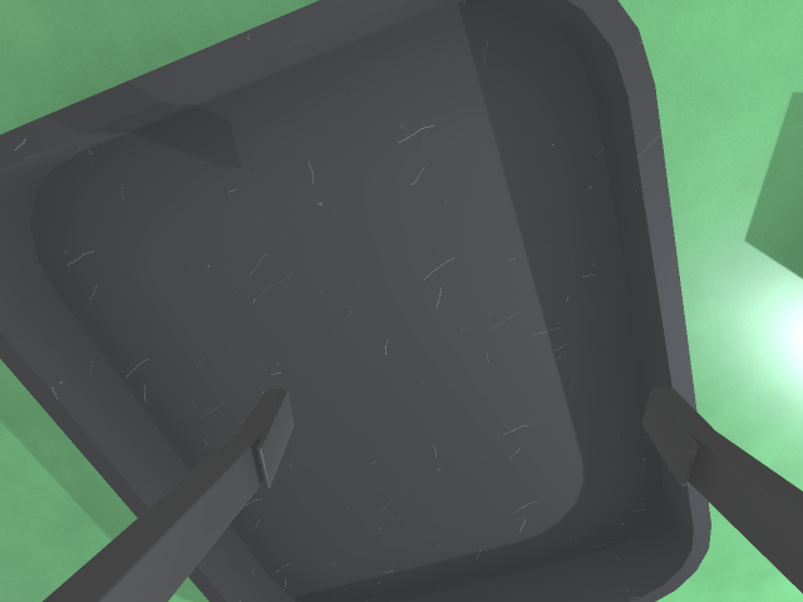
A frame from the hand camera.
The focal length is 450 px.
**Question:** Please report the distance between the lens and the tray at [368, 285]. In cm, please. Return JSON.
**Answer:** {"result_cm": 17.6}

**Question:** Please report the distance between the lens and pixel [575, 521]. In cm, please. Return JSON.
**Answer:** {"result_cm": 23.0}

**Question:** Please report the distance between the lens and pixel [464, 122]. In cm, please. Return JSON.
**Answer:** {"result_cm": 15.2}

